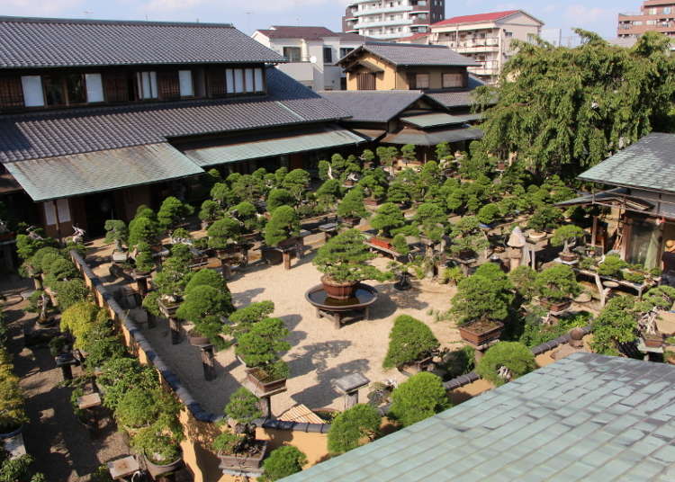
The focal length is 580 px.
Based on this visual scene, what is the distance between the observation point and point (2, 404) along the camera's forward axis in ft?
27.1

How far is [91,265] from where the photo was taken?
16.7m

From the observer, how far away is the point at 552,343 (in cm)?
1055

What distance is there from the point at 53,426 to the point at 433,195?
44.8 ft

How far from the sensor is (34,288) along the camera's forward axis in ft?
50.6

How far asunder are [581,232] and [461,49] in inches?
2012

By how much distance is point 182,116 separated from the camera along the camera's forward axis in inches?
923

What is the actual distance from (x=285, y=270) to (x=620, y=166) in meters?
9.54

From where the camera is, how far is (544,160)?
21.4 metres

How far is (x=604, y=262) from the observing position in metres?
13.9

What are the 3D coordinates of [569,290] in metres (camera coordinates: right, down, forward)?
(4.78, 1.01, 11.92)

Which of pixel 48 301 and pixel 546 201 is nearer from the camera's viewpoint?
pixel 48 301

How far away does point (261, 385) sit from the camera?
895 centimetres

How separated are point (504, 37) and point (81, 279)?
2164 inches

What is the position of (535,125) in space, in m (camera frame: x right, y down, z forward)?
(7.52, -4.38, 21.89)

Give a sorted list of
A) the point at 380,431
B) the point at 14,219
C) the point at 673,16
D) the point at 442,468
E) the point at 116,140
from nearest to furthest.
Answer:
the point at 442,468, the point at 380,431, the point at 14,219, the point at 116,140, the point at 673,16

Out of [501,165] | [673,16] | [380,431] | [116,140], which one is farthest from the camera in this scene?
[673,16]

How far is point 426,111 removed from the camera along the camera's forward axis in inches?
1273

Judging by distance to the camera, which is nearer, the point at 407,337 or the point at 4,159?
the point at 407,337

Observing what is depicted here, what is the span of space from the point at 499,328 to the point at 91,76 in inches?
718

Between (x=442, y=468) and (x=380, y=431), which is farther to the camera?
(x=380, y=431)

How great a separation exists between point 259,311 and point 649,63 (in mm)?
17887

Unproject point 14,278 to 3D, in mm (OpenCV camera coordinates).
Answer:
(-9105, 1054, 16297)
